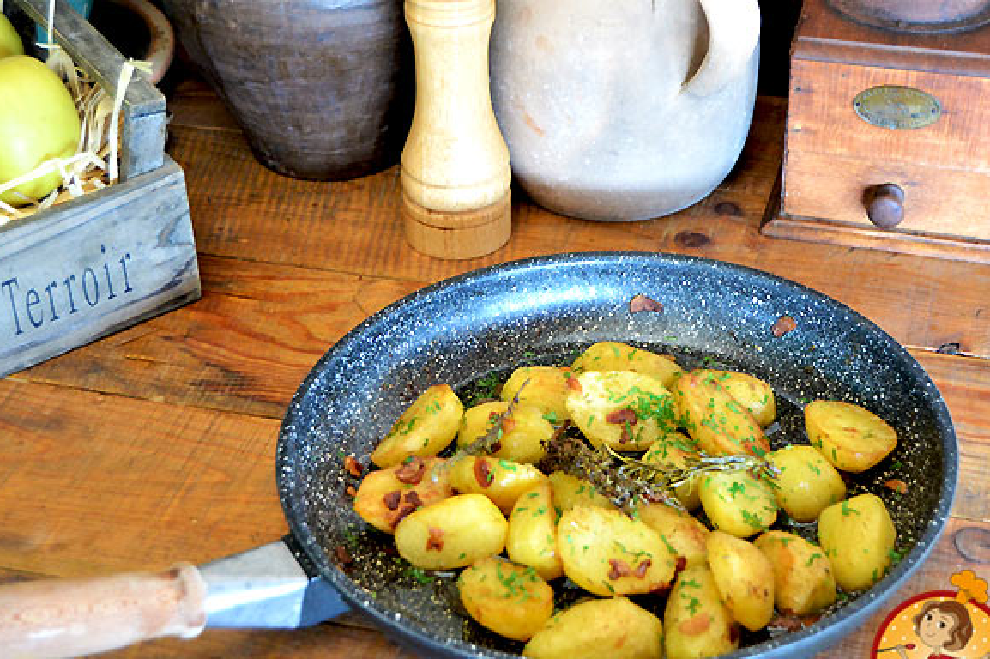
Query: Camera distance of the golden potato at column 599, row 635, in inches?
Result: 30.7 in
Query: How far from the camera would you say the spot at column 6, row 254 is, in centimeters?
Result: 94.7 cm
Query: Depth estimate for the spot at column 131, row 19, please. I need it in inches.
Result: 45.5 in
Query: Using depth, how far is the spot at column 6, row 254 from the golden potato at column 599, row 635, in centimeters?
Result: 36.7 cm
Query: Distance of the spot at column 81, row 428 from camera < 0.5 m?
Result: No
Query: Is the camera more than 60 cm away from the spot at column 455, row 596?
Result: Yes
